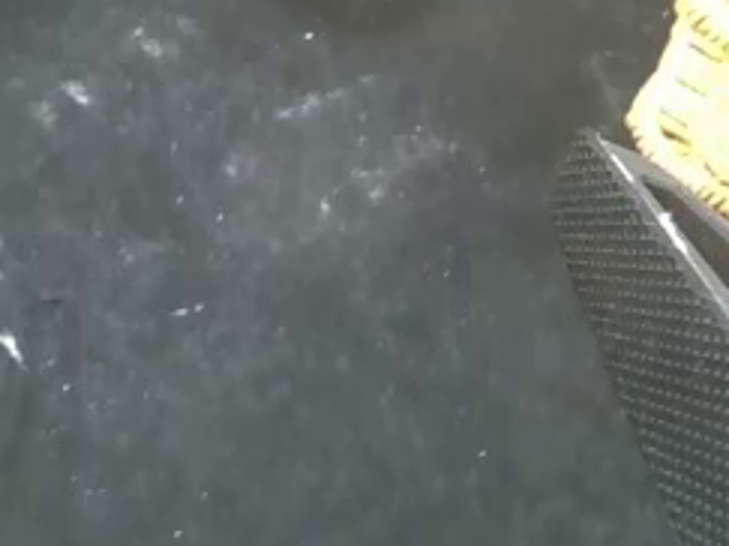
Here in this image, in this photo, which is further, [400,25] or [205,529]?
[400,25]

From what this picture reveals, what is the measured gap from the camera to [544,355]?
30.7cm

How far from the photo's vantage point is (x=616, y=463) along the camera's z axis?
0.960 ft

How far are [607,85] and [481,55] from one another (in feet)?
0.14

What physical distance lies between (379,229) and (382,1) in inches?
3.91

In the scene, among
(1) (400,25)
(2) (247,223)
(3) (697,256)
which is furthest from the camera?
(1) (400,25)

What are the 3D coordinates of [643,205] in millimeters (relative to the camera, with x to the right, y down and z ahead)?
(31, -8, 124)

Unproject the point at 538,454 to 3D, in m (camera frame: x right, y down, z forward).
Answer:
(0.046, 0.050, 0.294)

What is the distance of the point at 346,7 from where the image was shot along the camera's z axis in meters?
0.37

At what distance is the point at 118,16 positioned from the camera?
1.229ft

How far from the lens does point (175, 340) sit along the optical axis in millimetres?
310

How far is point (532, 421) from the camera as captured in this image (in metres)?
0.30

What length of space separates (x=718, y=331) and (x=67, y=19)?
324 millimetres

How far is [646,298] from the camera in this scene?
0.12 m

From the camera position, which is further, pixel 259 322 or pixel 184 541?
pixel 259 322

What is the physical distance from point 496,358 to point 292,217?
0.08 meters

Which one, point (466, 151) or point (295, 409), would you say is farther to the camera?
point (466, 151)

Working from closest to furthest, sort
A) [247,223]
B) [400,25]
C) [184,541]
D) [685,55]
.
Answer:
[184,541] < [685,55] < [247,223] < [400,25]

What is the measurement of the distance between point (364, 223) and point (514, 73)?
0.08 metres

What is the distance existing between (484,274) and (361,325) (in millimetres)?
41

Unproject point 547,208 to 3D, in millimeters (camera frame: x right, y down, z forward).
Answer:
(55, -21, 330)

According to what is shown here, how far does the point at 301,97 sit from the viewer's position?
0.35m

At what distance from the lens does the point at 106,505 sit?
0.29 metres
